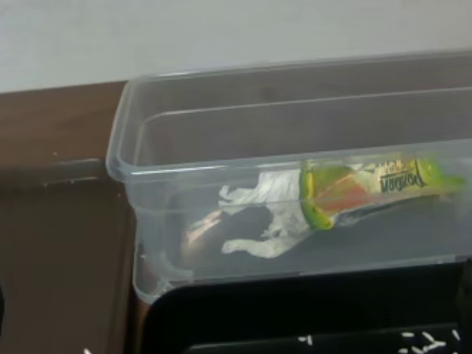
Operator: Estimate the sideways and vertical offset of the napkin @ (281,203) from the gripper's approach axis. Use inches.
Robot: 1.4 right, 3.2 down
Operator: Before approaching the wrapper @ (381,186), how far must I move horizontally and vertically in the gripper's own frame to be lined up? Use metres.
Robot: 0.094 right, 0.071 down
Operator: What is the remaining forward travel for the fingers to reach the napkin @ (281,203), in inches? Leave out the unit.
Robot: 6.4
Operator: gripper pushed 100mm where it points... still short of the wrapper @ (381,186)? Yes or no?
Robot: Yes.
